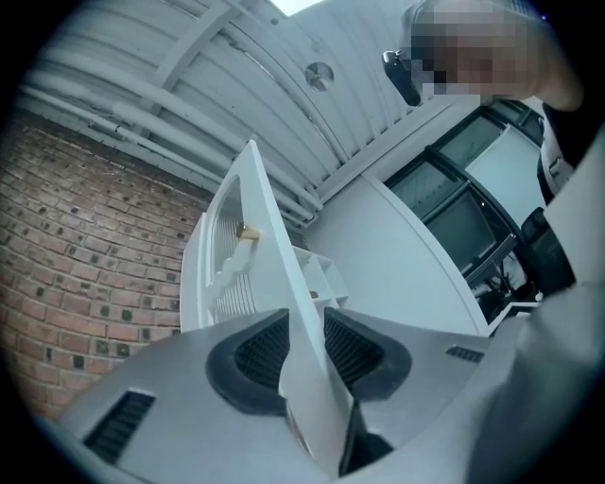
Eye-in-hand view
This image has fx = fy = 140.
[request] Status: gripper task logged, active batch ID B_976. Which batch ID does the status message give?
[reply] B_976
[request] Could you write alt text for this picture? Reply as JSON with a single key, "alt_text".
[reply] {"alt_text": "Fisheye view of a gripper holding a thin white panel in a room with a brick wall and a white ceiling, with a person at the upper right whose face is blurred."}
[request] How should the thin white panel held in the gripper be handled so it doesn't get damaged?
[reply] Grip it gently and keep it steady.
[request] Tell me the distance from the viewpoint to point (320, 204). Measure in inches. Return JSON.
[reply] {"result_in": 58.8}
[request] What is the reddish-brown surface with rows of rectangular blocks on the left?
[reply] It is a brick wall.
